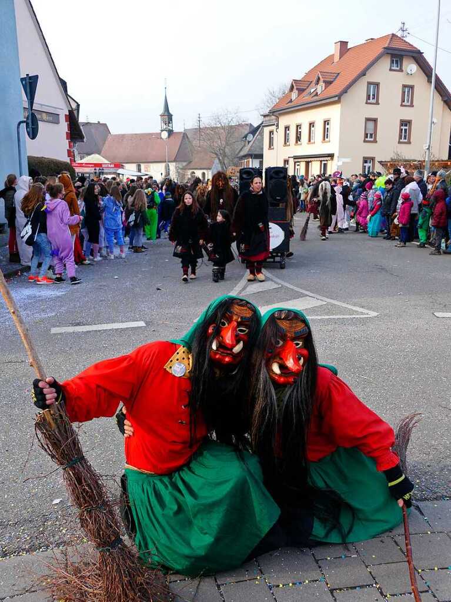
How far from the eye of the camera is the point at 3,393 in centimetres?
491

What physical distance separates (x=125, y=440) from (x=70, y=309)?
5546 mm

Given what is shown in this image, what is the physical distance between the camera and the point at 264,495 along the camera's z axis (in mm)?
2604

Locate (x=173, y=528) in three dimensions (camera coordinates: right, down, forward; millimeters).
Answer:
(-238, 1045, 2547)

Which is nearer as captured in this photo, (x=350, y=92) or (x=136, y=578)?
(x=136, y=578)

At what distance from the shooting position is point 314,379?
263 cm

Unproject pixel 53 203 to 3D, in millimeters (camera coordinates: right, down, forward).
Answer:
(-2954, -1679, 9539)

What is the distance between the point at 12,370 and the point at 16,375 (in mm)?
175

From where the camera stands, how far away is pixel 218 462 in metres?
2.63

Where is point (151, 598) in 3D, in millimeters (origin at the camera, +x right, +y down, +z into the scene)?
(-307, 1235, 2301)

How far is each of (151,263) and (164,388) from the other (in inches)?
389

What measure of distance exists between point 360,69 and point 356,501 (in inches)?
1693

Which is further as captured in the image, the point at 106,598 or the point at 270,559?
the point at 270,559

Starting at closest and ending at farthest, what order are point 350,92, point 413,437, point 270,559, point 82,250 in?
1. point 270,559
2. point 413,437
3. point 82,250
4. point 350,92

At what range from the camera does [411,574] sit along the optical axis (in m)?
2.34

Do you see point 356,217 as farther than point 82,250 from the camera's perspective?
Yes

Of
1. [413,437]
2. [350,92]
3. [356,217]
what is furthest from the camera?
[350,92]

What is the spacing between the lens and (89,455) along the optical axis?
385 cm

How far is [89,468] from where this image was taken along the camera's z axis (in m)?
2.35

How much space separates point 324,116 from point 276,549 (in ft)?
142

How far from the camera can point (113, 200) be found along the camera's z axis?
41.4 feet

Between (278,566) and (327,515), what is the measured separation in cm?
36

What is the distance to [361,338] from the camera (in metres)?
6.44
